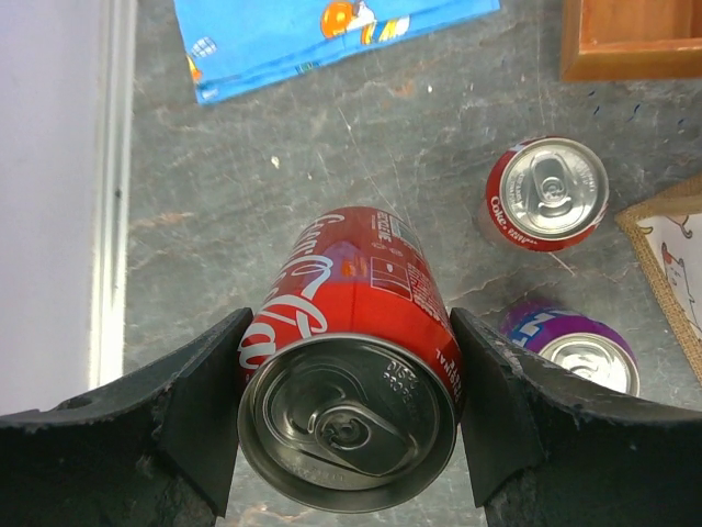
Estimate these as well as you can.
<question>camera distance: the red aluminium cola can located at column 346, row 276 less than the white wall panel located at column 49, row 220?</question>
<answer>Yes.</answer>
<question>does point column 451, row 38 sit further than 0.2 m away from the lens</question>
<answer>Yes.</answer>
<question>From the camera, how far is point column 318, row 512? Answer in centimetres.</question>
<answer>36.9 cm.</answer>
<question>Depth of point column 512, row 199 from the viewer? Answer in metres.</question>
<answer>0.230 m.</answer>
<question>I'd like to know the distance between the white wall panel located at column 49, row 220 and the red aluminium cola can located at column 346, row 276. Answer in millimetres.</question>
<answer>417 mm.</answer>
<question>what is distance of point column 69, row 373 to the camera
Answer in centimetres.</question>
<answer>44.6 cm.</answer>
